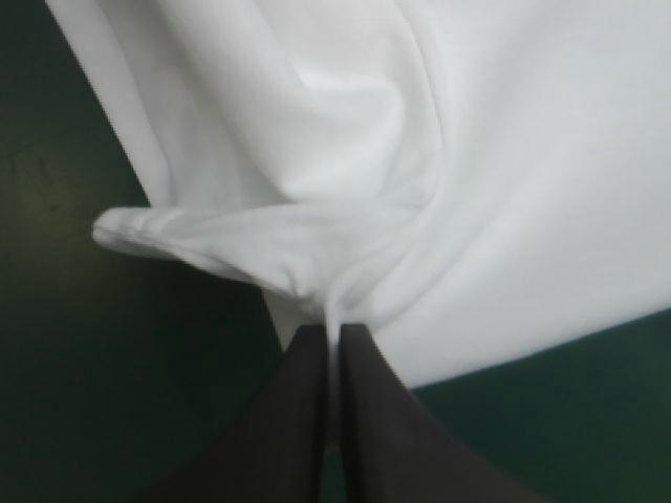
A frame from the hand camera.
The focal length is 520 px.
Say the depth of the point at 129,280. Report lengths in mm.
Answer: The point at 129,280 sits about 165 millimetres away.
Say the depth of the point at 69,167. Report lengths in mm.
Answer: The point at 69,167 sits about 152 millimetres away.
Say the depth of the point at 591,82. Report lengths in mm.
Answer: The point at 591,82 sits about 170 millimetres away.
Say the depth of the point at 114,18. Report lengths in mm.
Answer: The point at 114,18 sits about 135 millimetres away.
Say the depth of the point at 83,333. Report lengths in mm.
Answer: The point at 83,333 sits about 169 millimetres away.
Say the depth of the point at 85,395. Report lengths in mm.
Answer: The point at 85,395 sits about 175 millimetres away.
